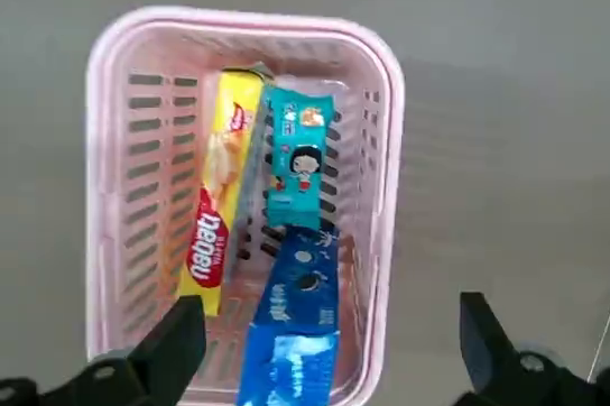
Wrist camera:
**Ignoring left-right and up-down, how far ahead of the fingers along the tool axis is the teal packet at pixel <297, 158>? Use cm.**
To be level with the teal packet at pixel <297, 158>, the gripper must still advance 24.1cm.

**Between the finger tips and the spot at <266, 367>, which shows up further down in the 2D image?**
The spot at <266, 367> is further down in the 2D image.

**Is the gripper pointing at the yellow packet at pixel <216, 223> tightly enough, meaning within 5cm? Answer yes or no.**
no

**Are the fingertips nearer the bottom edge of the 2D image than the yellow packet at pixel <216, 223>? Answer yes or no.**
Yes.

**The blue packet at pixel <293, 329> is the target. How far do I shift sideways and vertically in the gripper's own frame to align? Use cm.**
The sideways and vertical offset from the gripper's axis to the blue packet at pixel <293, 329> is 3.3cm to the left and 7.0cm down.

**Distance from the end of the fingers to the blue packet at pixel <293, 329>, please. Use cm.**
The distance from the fingertips to the blue packet at pixel <293, 329> is 12.7cm.

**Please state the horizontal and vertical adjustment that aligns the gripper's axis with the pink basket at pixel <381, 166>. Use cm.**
The sideways and vertical offset from the gripper's axis to the pink basket at pixel <381, 166> is 2.2cm to the right and 2.6cm up.

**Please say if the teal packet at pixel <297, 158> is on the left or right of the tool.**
Relative to the gripper, the teal packet at pixel <297, 158> is on the left.

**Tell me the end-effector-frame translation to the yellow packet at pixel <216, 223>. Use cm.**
In the gripper frame, the offset from the fingertips to the yellow packet at pixel <216, 223> is 10.4cm to the left, 2.8cm down and 17.9cm forward.

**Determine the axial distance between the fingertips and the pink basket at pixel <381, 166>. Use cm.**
Along the gripper's pointing direction, the pink basket at pixel <381, 166> lies ahead of the fingertips by 12.7cm.

